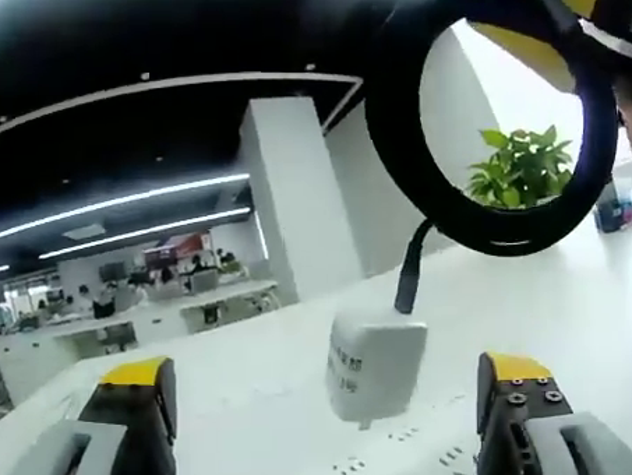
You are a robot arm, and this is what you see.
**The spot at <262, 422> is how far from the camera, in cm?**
Somewhere near 27cm.

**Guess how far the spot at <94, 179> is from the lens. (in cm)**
Around 324cm.

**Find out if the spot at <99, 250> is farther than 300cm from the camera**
yes

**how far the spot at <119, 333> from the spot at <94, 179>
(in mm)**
approx 2241mm

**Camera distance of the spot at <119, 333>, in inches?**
96in from the camera.

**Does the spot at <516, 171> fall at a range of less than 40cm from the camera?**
no

